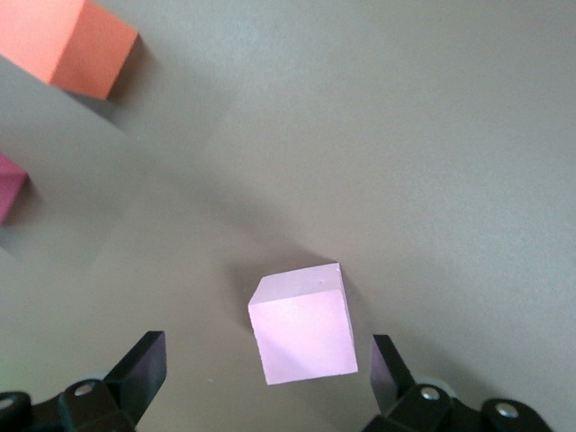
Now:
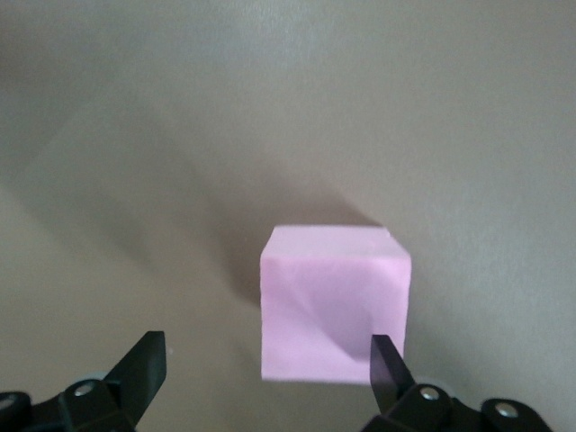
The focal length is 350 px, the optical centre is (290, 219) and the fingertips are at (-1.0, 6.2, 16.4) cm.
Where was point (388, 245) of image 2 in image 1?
[333, 278]
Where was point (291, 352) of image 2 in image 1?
[282, 365]
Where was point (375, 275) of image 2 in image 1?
[321, 303]
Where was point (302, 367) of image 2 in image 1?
[291, 374]
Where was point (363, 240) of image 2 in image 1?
[317, 278]
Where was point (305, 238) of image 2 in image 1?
[280, 284]
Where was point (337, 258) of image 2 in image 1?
[296, 297]
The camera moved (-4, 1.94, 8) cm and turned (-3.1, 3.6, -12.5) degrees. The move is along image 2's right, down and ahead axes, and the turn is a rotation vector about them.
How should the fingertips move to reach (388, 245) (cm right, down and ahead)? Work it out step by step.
Same point in image 1: (333, 278)
Lens distortion: small
Corrected for the turn = (333, 278) rotated by (3.1, -3.6, 12.5) degrees = (299, 264)
Shift in x = 299 - 388 = -89 px
Pixels from centre = 299 - 290 = 9 px
Depth = (focal length * move right - pixels from centre * move ahead) / shift = (350 * (-4) - 9 * 8) / (-89) = (-1400 - 72) / (-89) = -1472 / (-89) = 16.5 cm
Right of the camera = (x - centre x) * depth / focal length = (388 - 290) * 16.5 / 350 = 4.6 cm
Down from the camera = (y - centre y) * depth / focal length = (245 - 219) * 16.5 / 350 = 1.2 cm
Offset = (right, down, depth) - fingertips = (4.6, 1.2, 16.5) - (-1.0, 6.2, 16.4) = (5.6, -5.0, 0.1) cm
Between the fingers? no
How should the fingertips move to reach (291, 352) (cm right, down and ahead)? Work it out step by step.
Same point in image 1: (282, 365)
Lens distortion: small
Corrected for the turn = (282, 365) rotated by (3.1, -3.6, 12.5) degrees = (232, 337)
Shift in x = 232 - 291 = -59 px
Pixels from centre = 232 - 290 = -58 px
Depth = (focal length * move right - pixels from centre * move ahead) / shift = (350 * (-4) - (-58) * 8) / (-59) = (-1400 - (-464)) / (-59) = -936 / (-59) = 15.9 cm
Right of the camera = (x - centre x) * depth / focal length = (291 - 290) * 15.9 / 350 = 0.0 cm
Down from the camera = (y - centre y) * depth / focal length = (352 - 219) * 15.9 / 350 = 6.0 cm
Offset = (right, down, depth) - fingertips = (0.0, 6.0, 15.9) - (-1.0, 6.2, 16.4) = (1.0, -0.2, -0.5) cm
Between the fingers? yes
